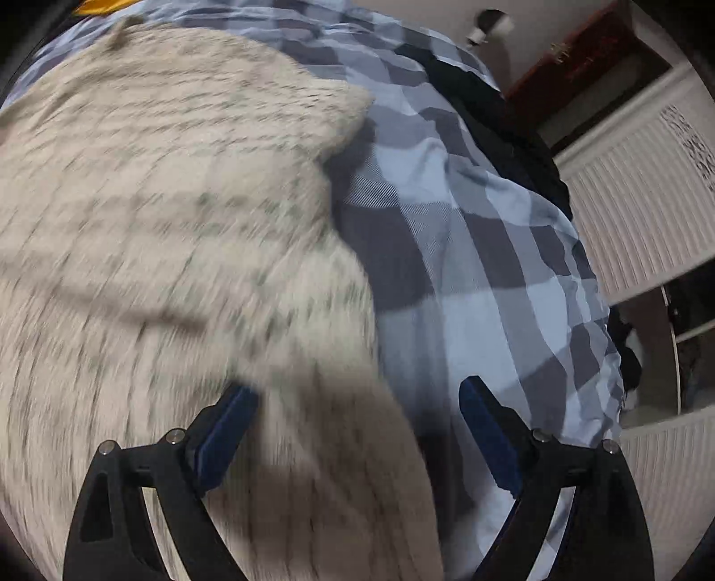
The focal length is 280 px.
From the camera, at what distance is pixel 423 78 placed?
1.195ft

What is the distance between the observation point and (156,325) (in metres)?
0.107

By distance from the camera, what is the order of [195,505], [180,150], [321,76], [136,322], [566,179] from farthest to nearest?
[566,179]
[321,76]
[180,150]
[136,322]
[195,505]

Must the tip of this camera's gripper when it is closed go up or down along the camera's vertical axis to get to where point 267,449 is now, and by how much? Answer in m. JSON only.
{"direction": "down", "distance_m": 0.028}

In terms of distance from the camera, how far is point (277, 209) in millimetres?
151

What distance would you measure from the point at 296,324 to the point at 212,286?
47 mm

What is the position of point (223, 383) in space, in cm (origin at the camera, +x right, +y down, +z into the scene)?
(-6.2, 3.6, 11.3)

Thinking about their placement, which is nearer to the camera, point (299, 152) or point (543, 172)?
point (299, 152)

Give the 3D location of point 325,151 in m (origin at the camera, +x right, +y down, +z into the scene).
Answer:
(-0.023, -0.110, 0.175)

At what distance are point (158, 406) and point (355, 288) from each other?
0.396 ft

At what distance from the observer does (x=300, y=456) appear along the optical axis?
0.111 meters

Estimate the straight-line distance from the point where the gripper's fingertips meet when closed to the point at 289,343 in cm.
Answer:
3.9

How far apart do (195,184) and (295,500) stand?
0.176m

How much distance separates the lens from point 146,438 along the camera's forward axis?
8.6cm

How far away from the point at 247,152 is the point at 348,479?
198 millimetres

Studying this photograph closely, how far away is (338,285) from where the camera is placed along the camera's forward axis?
152mm

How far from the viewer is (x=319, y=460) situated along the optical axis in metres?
0.113

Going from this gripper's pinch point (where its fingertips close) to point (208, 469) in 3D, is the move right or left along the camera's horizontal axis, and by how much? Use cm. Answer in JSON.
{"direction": "left", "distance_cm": 4.8}

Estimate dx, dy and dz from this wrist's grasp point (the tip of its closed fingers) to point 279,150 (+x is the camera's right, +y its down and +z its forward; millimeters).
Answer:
(-53, -139, 29)

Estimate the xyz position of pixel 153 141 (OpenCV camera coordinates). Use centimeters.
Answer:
(-13.6, -10.9, 12.1)

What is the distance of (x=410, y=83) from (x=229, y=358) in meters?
0.455

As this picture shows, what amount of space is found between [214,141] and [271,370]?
15.1 cm

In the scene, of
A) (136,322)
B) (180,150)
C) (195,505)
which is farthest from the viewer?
(180,150)

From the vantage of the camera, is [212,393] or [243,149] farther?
[243,149]

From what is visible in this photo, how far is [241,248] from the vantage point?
137mm

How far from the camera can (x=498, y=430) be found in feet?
0.259

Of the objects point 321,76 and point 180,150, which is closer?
point 180,150
